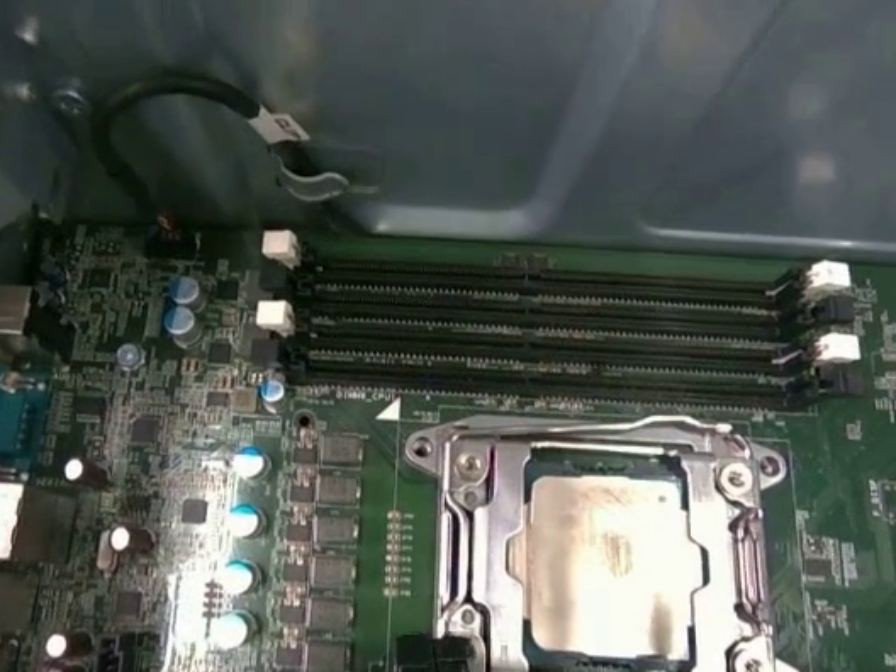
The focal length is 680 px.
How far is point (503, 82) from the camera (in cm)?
14.2
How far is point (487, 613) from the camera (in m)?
0.166
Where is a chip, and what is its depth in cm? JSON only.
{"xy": [194, 509], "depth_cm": 17.6}
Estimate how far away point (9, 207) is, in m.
0.142
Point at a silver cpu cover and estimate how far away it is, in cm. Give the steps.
Pixel: (601, 557)
Endpoints: (440, 571), (764, 571)
Size in the image = 764 - 440 = 324 px
Real size ≈ 8.2 cm
Distance = focal length * real size / size in the image = 680 * 8.2 / 324 = 17.2 cm
